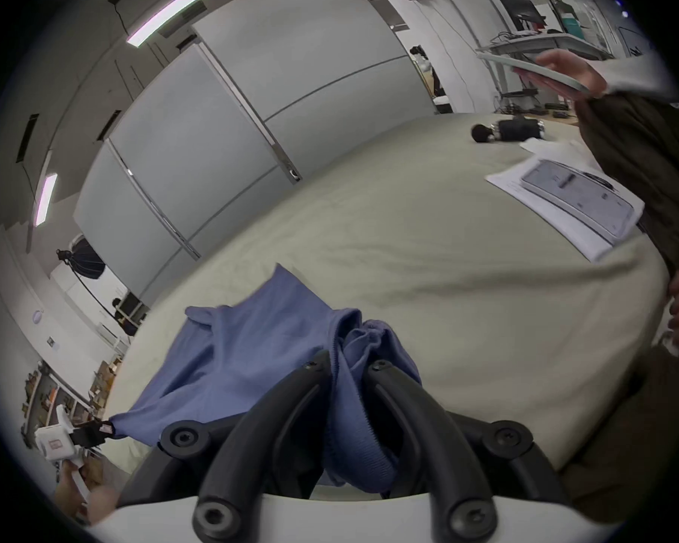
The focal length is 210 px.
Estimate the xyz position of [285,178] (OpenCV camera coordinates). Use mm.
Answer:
(-373, -634, 1342)

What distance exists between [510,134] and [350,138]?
1.194 metres

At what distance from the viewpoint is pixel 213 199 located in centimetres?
130.4

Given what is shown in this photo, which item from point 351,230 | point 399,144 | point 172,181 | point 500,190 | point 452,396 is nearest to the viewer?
point 452,396

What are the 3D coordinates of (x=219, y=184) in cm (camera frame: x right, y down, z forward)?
(-84.2, -59.8, 126.1)

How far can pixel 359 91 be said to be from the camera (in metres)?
1.096

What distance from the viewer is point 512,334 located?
0.122m

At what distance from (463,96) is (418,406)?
8.248 ft

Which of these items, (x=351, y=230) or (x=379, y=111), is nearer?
(x=351, y=230)

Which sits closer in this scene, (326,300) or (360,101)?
(326,300)

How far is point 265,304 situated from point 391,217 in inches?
8.70

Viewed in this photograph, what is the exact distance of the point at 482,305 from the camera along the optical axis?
0.153 metres

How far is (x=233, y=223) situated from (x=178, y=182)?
1.763ft

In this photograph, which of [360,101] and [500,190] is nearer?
[500,190]

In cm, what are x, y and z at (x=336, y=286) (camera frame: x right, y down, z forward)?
(-0.4, 1.9, 26.6)

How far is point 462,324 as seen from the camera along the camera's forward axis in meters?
0.153

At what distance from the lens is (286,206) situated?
69.0 cm

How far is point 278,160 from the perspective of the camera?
1267 mm

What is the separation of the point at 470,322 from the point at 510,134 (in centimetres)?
43.5

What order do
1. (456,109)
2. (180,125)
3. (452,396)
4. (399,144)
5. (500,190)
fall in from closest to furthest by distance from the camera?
(452,396) → (500,190) → (399,144) → (180,125) → (456,109)

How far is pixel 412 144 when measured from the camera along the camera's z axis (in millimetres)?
538

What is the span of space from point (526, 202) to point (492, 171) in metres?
0.111

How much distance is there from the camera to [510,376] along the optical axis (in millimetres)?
105
